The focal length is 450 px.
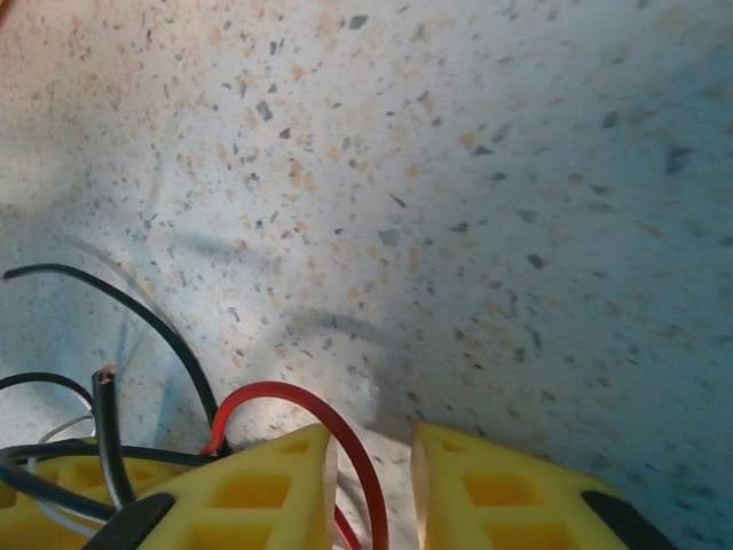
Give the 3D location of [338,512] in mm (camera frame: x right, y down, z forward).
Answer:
(-7, 57, 110)

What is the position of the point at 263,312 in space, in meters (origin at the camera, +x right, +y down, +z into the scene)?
(-0.026, 0.008, 0.111)

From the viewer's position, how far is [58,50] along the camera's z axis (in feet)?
0.453

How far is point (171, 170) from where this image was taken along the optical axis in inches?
4.71

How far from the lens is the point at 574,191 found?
67 millimetres

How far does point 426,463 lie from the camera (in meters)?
0.075

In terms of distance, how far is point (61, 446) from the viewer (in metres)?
0.142

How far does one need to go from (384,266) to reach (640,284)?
0.143 feet

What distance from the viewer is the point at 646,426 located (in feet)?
0.223

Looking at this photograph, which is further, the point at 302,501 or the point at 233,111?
the point at 233,111

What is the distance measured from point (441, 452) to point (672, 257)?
46mm

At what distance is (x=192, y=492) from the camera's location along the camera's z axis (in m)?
0.065

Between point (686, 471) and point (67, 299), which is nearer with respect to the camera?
point (686, 471)

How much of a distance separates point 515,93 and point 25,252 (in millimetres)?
206

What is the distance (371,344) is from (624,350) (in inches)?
1.84

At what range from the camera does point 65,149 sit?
149mm

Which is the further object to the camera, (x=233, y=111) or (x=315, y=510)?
(x=233, y=111)
